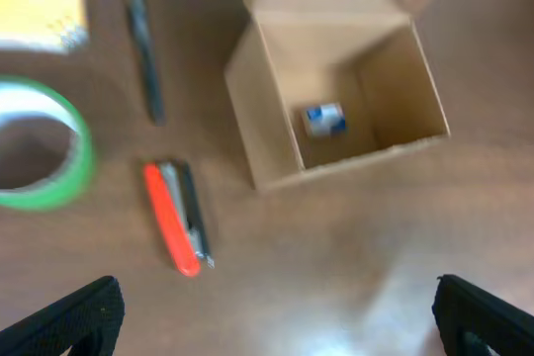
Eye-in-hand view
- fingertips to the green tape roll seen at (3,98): 26.4cm
